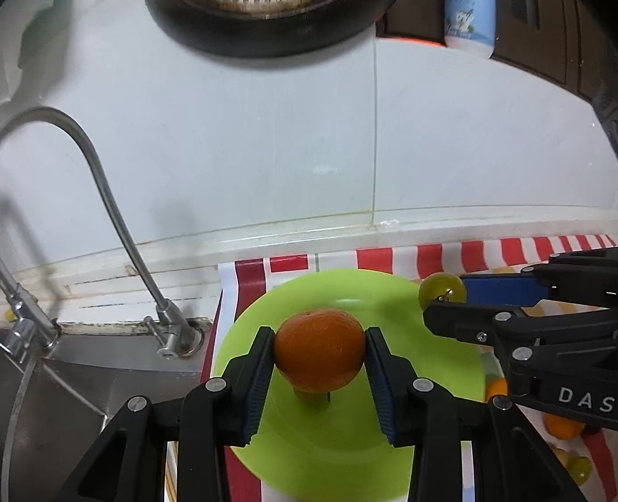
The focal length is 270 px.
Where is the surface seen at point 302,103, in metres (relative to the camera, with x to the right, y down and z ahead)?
(-0.007, -0.132, 0.219)

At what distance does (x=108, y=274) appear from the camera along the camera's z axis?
298 mm

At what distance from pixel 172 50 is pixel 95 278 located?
0.31m

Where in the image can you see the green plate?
[438, 339]

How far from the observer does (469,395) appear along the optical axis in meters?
0.16

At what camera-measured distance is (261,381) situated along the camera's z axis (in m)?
0.09

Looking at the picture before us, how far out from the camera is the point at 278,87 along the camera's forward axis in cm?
20.8

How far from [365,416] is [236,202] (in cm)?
23.2

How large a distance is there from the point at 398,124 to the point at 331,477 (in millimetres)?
297

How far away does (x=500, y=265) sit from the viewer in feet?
0.95

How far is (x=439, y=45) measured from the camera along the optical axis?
0.19 meters

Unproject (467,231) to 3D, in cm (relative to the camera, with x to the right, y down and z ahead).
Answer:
(19.7, -2.6, 29.9)

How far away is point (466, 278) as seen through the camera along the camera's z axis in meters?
0.13

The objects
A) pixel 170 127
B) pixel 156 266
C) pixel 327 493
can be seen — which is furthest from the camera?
pixel 156 266

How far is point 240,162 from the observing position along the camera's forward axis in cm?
24.9

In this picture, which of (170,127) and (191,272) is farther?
(191,272)

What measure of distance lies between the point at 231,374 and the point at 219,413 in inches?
0.68

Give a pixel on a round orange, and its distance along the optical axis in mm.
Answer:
(319, 351), 94 mm

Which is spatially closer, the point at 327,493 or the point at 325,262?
the point at 327,493
